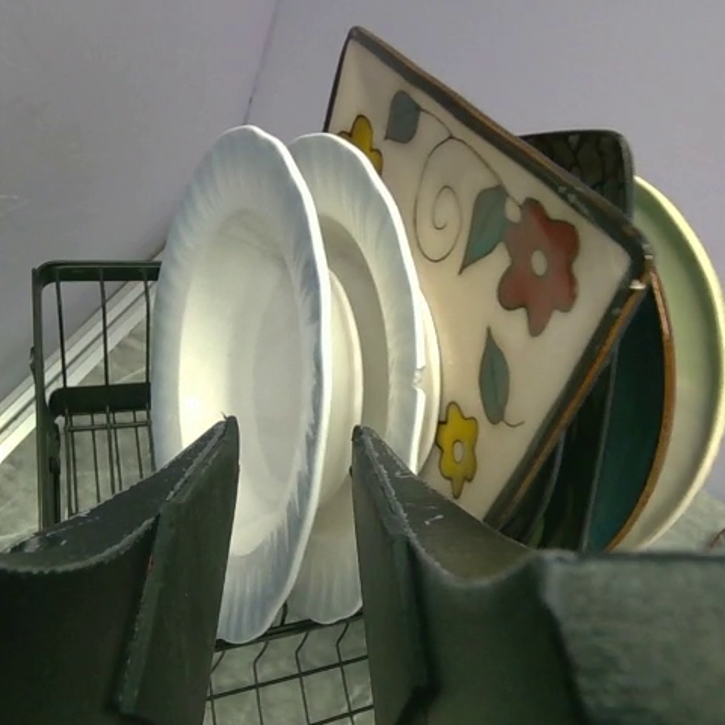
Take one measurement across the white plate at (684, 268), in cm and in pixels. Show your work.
Actual size: about 12.1 cm
Edges: (671, 524), (686, 222)
Apparent size = sqrt((686 - 671)^2 + (524 - 222)^2) = 302 px
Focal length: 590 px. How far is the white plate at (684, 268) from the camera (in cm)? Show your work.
Distance = focal length * actual size / apparent size = 590 * 12.1 / 302 = 23.6 cm
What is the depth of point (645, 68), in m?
0.448
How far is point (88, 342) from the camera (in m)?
0.568
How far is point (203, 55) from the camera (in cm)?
49.4
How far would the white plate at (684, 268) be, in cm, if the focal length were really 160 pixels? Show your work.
Distance = focal length * actual size / apparent size = 160 * 12.1 / 302 = 6.4 cm
